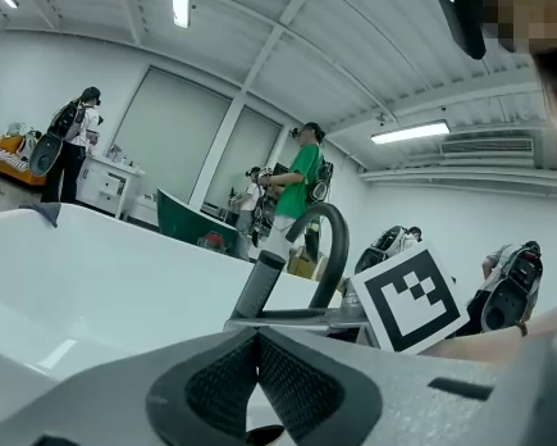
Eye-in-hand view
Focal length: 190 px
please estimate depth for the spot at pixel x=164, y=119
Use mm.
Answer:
Approx. 2676 mm
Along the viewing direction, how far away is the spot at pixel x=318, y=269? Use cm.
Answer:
Approx. 274.8 cm
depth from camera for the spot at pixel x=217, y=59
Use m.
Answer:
Approx. 2.528 m
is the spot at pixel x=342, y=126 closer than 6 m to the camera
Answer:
Yes
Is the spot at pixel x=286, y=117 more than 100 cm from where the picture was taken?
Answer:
Yes
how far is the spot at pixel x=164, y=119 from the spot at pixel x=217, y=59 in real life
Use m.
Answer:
Approx. 1.320 m
